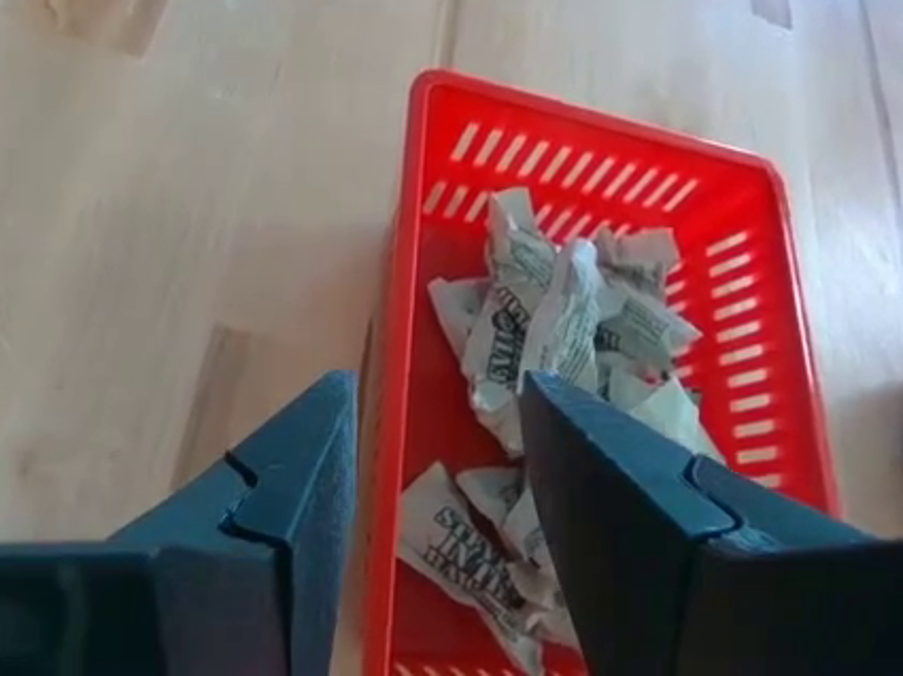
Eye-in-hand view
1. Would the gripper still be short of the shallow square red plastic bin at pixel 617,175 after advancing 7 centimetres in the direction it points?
Yes.
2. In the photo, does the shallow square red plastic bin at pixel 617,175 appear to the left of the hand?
No.
